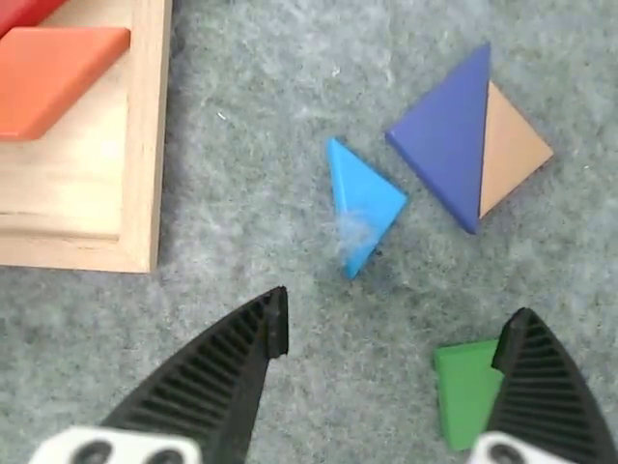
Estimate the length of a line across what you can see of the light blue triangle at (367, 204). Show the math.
True size ≈ 2.5 cm
Opposite edges: (335, 209), (407, 199)
Size in pixels = √((407 - 335)² + (209 - 199)²) = 73 px
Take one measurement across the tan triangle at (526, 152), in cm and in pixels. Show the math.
True size ≈ 2.5 cm
Opposite edges: (483, 149), (553, 154)
Size in pixels = √((553 - 483)² + (154 - 149)²) = 70 px
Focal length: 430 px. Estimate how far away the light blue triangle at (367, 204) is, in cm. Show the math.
Depth = focal length × true size / size in pixels = 430 × 2.5 / 73 = 14.7 cm
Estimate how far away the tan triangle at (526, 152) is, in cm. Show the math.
Depth = focal length × true size / size in pixels = 430 × 2.5 / 70 = 15.4 cm
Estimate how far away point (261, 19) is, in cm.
15.0
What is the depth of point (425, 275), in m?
0.159
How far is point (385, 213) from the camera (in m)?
0.148
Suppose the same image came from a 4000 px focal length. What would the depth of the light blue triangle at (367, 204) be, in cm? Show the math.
Depth = focal length × true size / size in pixels = 4000 × 2.5 / 73 = 137.0 cm
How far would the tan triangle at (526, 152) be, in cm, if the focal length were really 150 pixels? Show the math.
Depth = focal length × true size / size in pixels = 150 × 2.5 / 70 = 5.4 cm
